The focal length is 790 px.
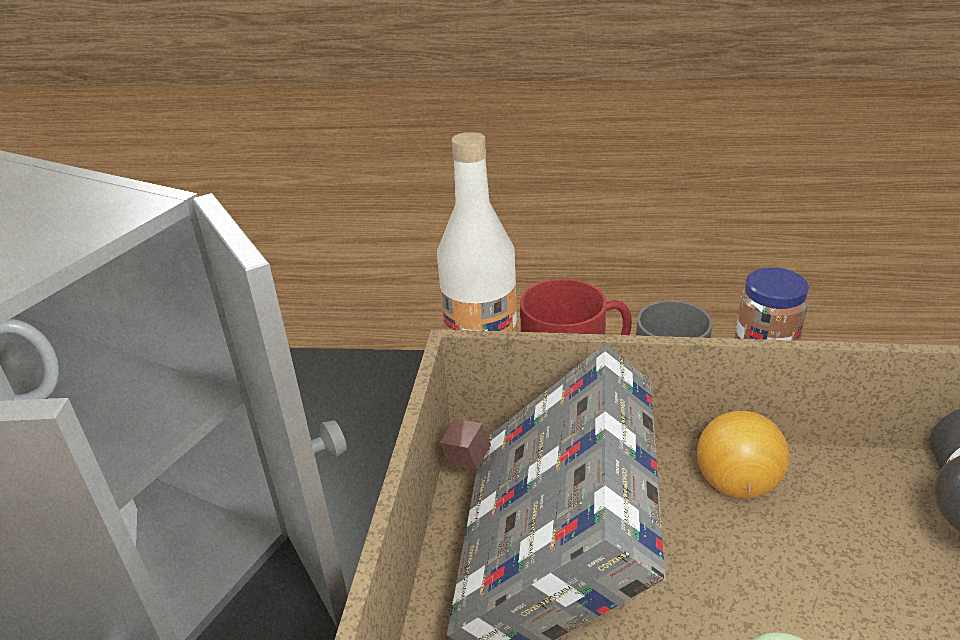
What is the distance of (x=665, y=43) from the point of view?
12.794 ft

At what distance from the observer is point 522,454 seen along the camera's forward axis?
0.671 m

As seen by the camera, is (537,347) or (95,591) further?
(537,347)

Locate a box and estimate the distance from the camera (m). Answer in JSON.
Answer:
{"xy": [563, 509], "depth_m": 0.565}

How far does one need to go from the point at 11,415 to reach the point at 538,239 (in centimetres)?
240.5

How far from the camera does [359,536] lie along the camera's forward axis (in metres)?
0.722

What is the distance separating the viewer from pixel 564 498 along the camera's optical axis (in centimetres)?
57.3

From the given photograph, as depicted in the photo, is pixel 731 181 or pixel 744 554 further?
pixel 731 181

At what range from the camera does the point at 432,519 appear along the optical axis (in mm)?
730

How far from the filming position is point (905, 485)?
2.407 feet

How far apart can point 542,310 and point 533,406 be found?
0.622 feet

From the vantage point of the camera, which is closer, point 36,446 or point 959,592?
point 36,446

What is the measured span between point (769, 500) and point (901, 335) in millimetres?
1675

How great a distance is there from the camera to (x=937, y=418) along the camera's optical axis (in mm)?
746

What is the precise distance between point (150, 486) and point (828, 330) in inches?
75.36

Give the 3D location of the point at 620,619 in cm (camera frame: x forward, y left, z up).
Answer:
(63.4, -11.3, -24.0)

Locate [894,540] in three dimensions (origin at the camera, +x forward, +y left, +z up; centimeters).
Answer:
(68.3, -35.9, -19.1)

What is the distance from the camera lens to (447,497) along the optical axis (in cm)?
75.2
